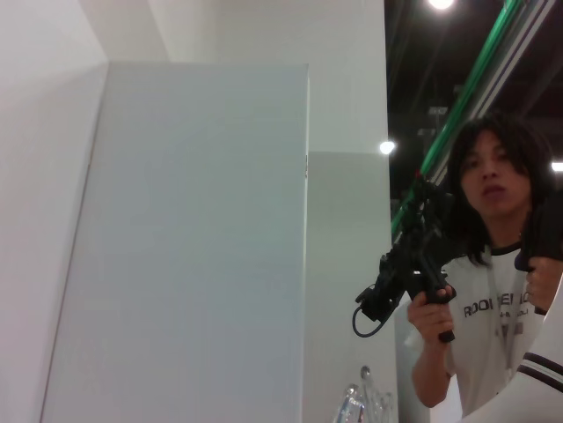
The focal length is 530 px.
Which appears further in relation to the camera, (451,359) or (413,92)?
(413,92)

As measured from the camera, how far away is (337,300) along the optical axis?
1.922 meters

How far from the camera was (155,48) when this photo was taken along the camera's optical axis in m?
1.461

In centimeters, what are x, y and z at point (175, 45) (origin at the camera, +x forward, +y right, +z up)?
(168.5, -31.4, 52.8)

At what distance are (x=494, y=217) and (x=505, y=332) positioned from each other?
9.12 inches

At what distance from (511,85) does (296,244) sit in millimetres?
3747

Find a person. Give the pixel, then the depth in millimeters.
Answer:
[493,265], 1125 millimeters

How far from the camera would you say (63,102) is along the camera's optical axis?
0.861 m

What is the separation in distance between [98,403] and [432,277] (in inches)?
22.69

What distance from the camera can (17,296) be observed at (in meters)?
0.752

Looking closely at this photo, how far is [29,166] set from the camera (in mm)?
768

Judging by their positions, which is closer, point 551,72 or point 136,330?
point 136,330

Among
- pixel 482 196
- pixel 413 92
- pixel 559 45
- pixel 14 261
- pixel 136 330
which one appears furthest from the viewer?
pixel 413 92

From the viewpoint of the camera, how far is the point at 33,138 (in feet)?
2.543

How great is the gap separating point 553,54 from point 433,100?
3.398 feet

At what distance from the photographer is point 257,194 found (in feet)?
3.058

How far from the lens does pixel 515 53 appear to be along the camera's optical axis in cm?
274.5

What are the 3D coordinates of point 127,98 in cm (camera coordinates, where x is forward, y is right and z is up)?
(100.8, -27.8, 21.7)
